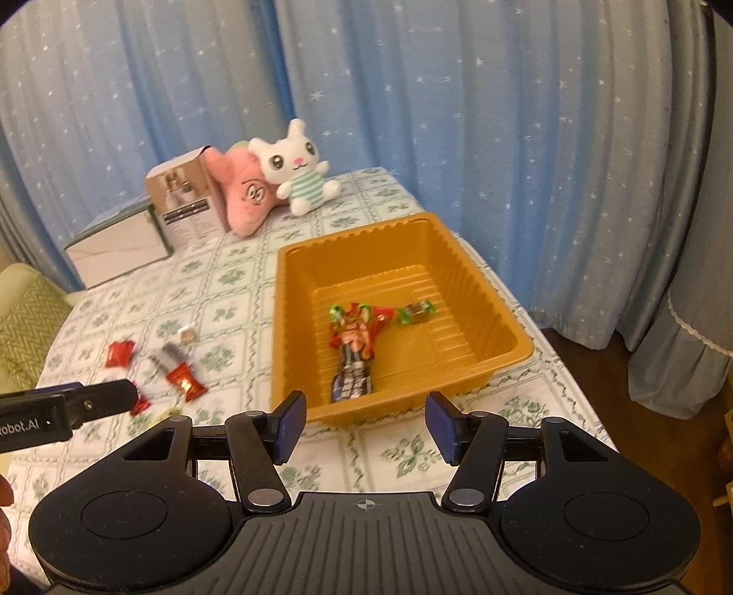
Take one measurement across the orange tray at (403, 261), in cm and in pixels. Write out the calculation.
Real size ≈ 21.3 cm
Edges: (273, 346), (494, 291)
Size in the image = √((494 - 273)² + (346 - 291)²) = 228 px
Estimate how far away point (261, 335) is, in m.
0.417
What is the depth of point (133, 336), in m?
0.467
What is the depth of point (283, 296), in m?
0.361
